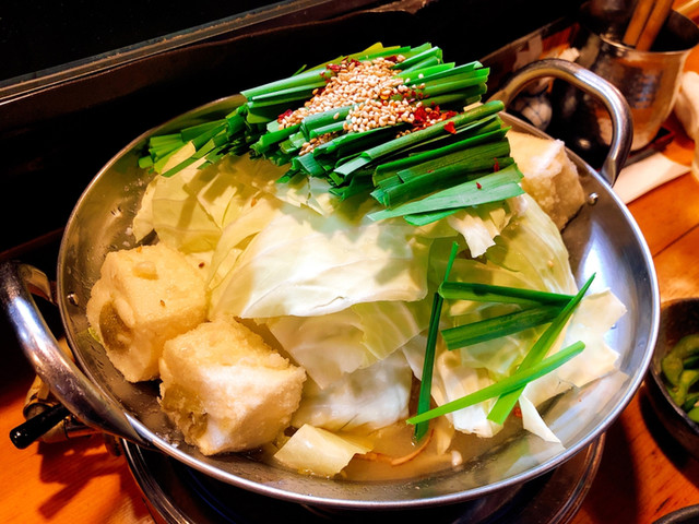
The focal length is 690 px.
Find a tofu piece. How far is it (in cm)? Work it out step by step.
Position in the image: (227, 388)
Opposite edges: (161, 359), (292, 414)
Span in the image = √((292 − 161)² + (414 − 359)²) = 142 px
True span ≈ 4.9 cm
Distance = focal length × true span ÷ span in the image = 690 × 4.9 ÷ 142 = 23.8 cm
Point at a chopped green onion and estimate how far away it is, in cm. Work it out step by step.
Position in the image: (431, 349)
Opposite edges: (416, 439), (453, 242)
Span in the image = √((453 − 416)² + (439 − 242)²) = 200 px
True span ≈ 7.4 cm
Distance = focal length × true span ÷ span in the image = 690 × 7.4 ÷ 200 = 25.5 cm
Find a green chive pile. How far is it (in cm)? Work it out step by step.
Position in the image: (369, 132)
Opposite edges: (153, 139), (507, 142)
Span in the image = √((507 − 153)² + (142 − 139)²) = 354 px
True span ≈ 13.2 cm
Distance = focal length × true span ÷ span in the image = 690 × 13.2 ÷ 354 = 25.7 cm
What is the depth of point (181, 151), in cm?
30.1
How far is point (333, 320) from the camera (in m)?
0.250
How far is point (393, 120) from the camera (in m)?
0.253
